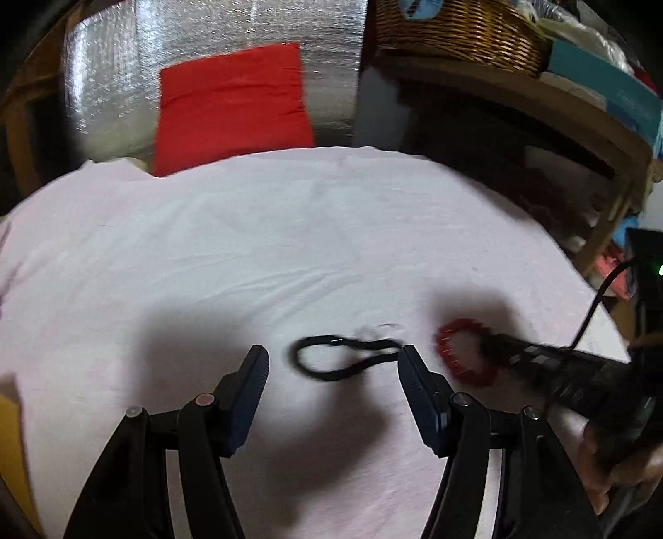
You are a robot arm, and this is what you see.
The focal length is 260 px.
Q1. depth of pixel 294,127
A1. 533 mm

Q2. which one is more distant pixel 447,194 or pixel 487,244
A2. Pixel 447,194

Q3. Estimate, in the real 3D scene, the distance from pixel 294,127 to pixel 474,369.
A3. 615 mm

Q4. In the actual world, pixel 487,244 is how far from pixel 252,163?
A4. 368 mm

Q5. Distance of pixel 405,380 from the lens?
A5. 103 mm

